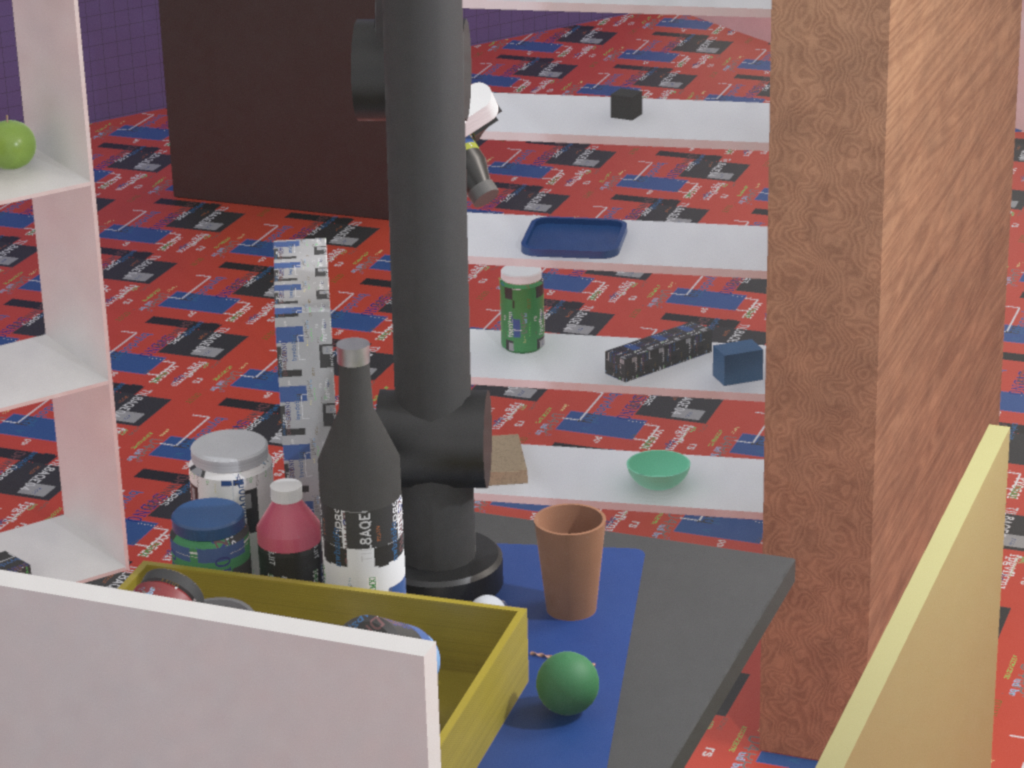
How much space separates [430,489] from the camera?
8.208ft

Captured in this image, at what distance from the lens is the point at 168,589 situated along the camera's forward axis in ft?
7.548

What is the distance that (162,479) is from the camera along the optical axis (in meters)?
4.276

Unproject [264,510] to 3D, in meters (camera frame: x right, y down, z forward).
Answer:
(-0.243, 0.124, 2.572)

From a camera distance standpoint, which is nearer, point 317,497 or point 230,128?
point 317,497

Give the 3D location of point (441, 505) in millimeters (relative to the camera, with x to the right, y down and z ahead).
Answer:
(-68, 116, 2510)

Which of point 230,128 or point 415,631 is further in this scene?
point 230,128

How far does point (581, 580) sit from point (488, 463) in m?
0.146

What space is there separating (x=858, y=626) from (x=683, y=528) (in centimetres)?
76.2

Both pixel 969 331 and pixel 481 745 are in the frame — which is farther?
pixel 969 331

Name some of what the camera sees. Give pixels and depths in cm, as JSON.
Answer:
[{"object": "ball", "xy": [567, 683], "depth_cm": 231.6}, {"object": "bottle", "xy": [360, 485], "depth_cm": 238.8}]

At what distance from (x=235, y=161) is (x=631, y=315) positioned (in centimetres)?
105.0

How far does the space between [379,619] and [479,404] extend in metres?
0.306

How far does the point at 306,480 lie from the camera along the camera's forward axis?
8.321ft

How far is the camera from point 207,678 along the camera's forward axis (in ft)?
5.616

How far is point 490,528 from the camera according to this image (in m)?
2.701

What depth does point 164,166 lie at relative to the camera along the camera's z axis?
576.1cm

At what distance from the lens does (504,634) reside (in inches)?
91.89
